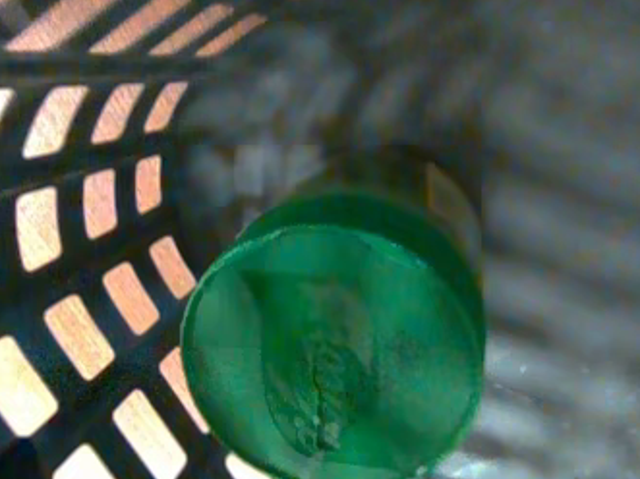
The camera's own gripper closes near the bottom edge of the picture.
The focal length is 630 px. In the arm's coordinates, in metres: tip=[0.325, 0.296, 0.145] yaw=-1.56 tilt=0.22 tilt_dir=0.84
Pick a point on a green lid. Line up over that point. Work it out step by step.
Green lid: at (333, 329)
Going straight down, the gripper lands at: (385, 356)
Gap right in the image ~ -0.011 m
Gap up in the image ~ 0.005 m
Image right, in the arm's axes = (cos(yaw), sin(yaw)) = (cos(-1.56), sin(-1.56)) = (0.011, -1.000)
Image up, in the arm's axes = (-sin(yaw), cos(yaw)) = (1.000, 0.011)
Move = gap right * image right + gap up * image up = -0.011 * (0.011, -1.000) + 0.005 * (1.000, 0.011) = (0.005, 0.011) m
Target = tip + move = (0.325, 0.296) + (0.005, 0.011) = (0.330, 0.307) m
Distance to move = sqrt(0.005**2 + 0.011**2) = 0.012 m
Lined up before moving (within 0.02 m)? 0.012 < 0.02, so yes
